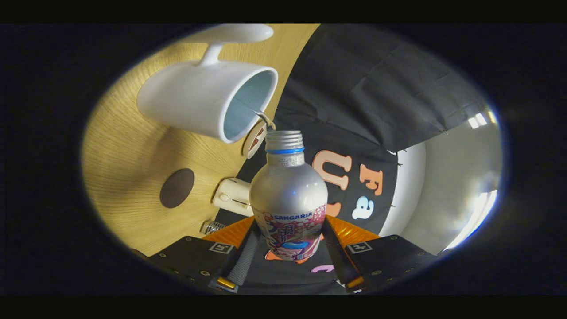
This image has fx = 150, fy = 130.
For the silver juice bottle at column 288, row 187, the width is 6.1 cm.
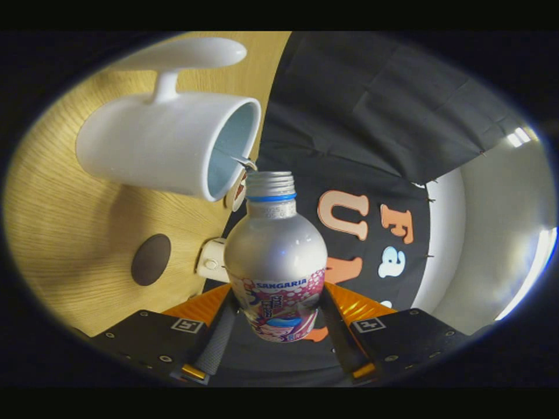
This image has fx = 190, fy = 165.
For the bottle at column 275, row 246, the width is 6.0 cm.
